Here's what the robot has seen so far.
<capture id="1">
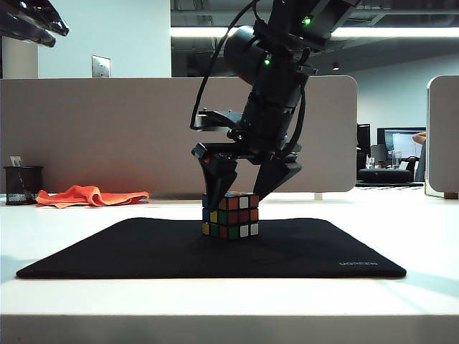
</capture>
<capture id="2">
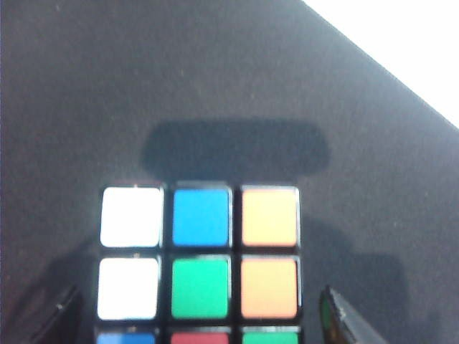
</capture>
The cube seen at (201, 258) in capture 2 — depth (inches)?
3.5 inches
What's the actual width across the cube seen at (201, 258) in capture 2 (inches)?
0.6 inches
